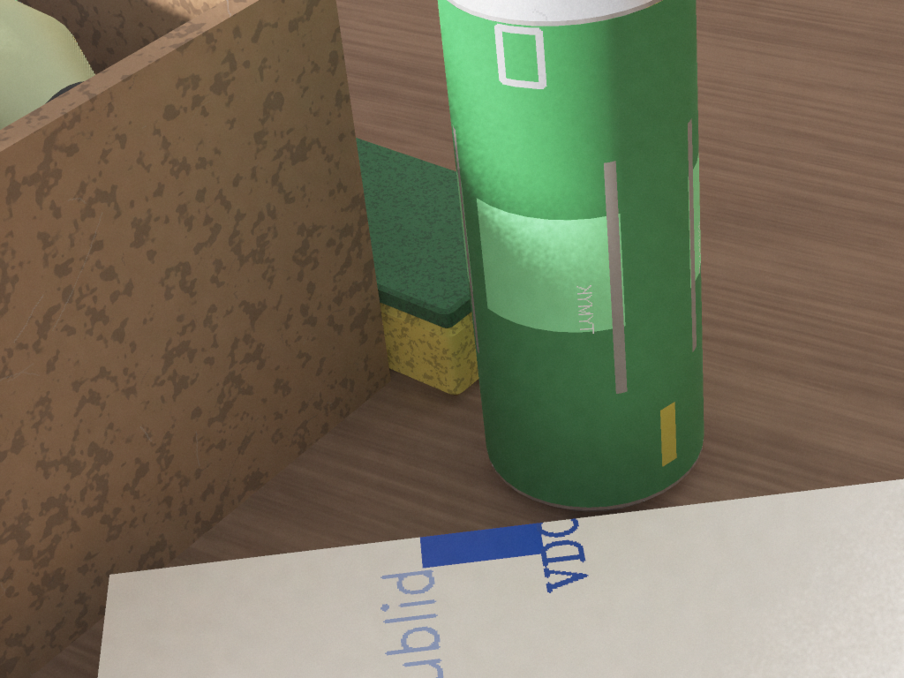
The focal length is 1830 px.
**Give the depth of pixel column 122, row 656 relative to the camera.**
377 mm.

**As seen in the photo, which lies farther from the camera: pixel column 150, row 591 or pixel column 707, row 284?**
Pixel column 707, row 284.

**What is the distance between pixel column 707, row 284 and pixel column 150, row 591, measured point to point?**
188 mm.

**What distance separates pixel column 179, row 209 from the camera?**
398 mm.

**Estimate the true distance between pixel column 179, row 209 and pixel column 122, row 656.**
96 mm.

**I want to know how far pixel column 111, row 194 is from pixel column 121, row 557.**
89 mm.

**What distance is pixel column 198, row 605 from the camera at?**
387 mm.

